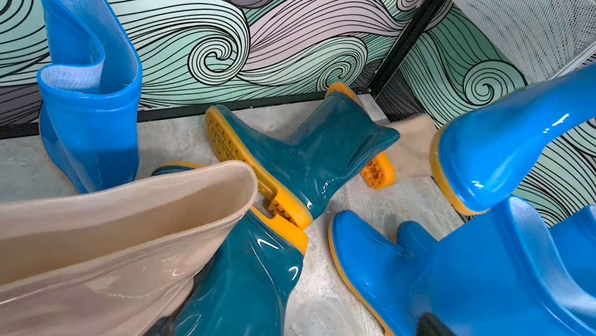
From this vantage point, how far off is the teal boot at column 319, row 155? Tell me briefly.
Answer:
About 51.3 cm.
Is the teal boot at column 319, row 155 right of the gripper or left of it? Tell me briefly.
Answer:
My answer: right.
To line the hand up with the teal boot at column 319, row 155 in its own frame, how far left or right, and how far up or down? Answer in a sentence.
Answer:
Go 3.9 cm to the right and 14.4 cm down.
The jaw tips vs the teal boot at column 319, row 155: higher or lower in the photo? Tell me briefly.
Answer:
The jaw tips are lower in the photo.
